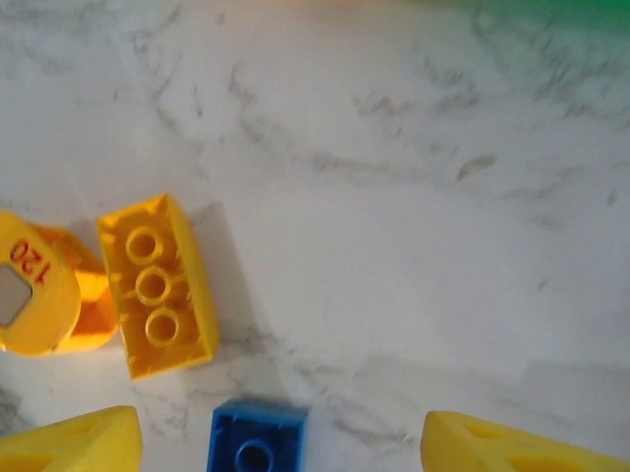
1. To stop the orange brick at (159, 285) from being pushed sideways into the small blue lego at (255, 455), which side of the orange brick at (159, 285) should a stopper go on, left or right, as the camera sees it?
right
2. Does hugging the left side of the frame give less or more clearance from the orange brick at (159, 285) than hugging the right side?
less
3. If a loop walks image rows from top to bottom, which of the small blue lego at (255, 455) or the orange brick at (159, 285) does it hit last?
the small blue lego
